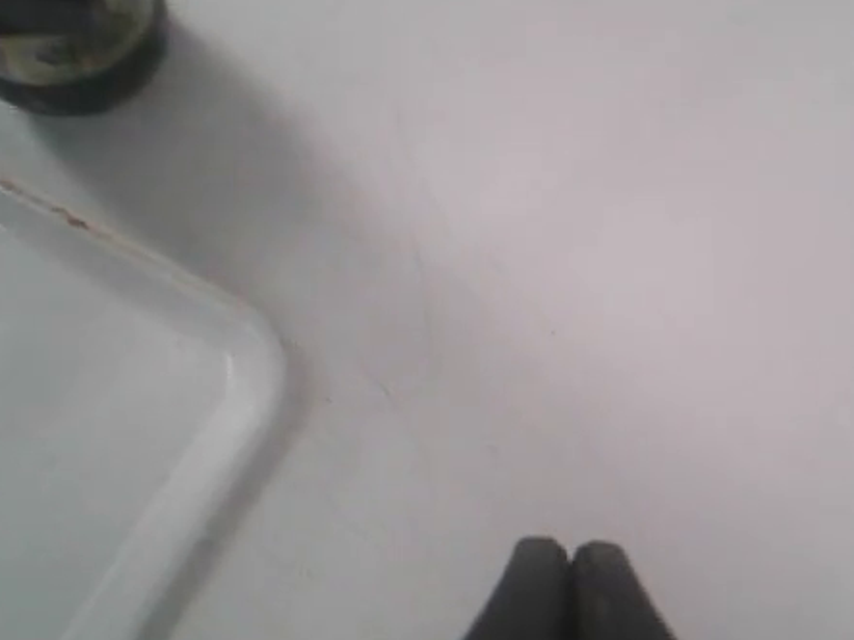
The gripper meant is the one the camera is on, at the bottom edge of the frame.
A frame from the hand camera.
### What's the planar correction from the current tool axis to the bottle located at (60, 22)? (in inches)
left by 4.7in; up by 2.7in

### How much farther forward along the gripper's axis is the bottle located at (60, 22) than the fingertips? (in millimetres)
approximately 146mm

